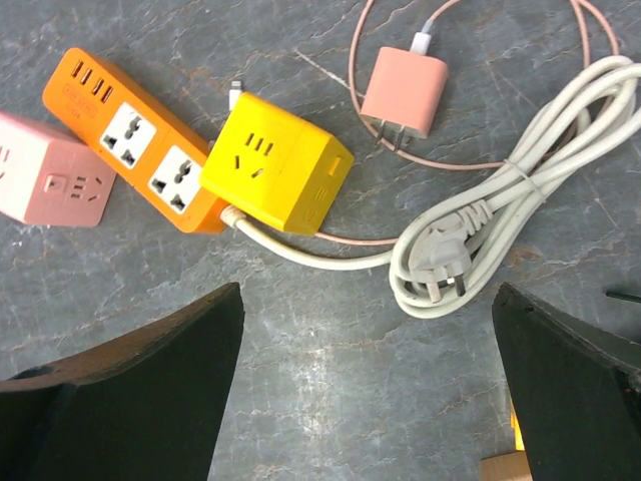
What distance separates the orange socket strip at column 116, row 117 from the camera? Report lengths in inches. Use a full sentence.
From the viewpoint of this photo, the orange socket strip at column 116, row 117 is 11.4in away.
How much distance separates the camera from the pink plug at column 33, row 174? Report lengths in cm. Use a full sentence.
The camera sees the pink plug at column 33, row 174 at a depth of 27.0cm.
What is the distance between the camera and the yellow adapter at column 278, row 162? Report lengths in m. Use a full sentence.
The distance from the camera to the yellow adapter at column 278, row 162 is 0.232m.
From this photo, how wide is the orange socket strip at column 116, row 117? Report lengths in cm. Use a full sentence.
To grasp the orange socket strip at column 116, row 117, the gripper must open about 5.3cm.
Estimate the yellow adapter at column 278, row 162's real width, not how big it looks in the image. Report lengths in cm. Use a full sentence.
Measured across, the yellow adapter at column 278, row 162 comes to 7.7cm.
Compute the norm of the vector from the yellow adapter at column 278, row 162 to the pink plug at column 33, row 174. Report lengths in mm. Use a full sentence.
The pink plug at column 33, row 174 lies at a distance from the yellow adapter at column 278, row 162 of about 168mm.
